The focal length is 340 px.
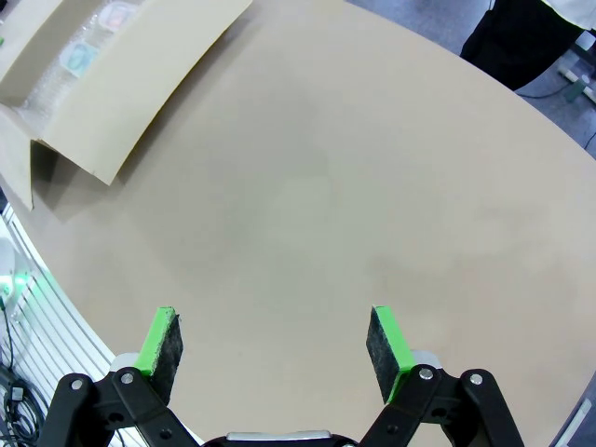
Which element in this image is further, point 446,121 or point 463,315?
point 446,121

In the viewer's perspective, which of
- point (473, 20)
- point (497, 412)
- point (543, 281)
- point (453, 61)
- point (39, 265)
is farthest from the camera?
point (473, 20)

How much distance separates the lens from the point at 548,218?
331mm

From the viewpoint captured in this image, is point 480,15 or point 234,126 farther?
point 480,15

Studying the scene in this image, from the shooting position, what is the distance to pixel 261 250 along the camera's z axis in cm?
37.1

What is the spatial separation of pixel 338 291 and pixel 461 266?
13.9 centimetres

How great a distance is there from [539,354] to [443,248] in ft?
0.597

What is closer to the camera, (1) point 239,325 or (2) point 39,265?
(1) point 239,325

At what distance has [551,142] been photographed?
0.347m

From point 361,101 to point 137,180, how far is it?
1.002 feet

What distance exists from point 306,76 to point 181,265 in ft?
0.931

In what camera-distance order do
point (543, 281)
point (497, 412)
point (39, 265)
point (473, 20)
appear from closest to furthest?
point (497, 412) < point (543, 281) < point (39, 265) < point (473, 20)

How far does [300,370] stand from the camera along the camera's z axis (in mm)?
342

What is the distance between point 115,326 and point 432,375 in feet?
1.340

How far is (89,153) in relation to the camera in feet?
1.166

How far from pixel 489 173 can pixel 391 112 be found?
14.0cm

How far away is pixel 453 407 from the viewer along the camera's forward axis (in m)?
0.090

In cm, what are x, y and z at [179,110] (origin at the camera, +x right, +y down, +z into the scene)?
(-16.2, -16.3, 41.8)

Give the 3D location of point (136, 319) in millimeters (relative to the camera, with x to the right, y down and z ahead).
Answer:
(-201, 111, 375)

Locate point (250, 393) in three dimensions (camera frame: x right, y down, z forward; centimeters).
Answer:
(-5.4, 18.3, 34.4)

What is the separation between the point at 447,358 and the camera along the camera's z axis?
32.1 cm

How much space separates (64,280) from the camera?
0.404 m

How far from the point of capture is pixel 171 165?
0.398 meters
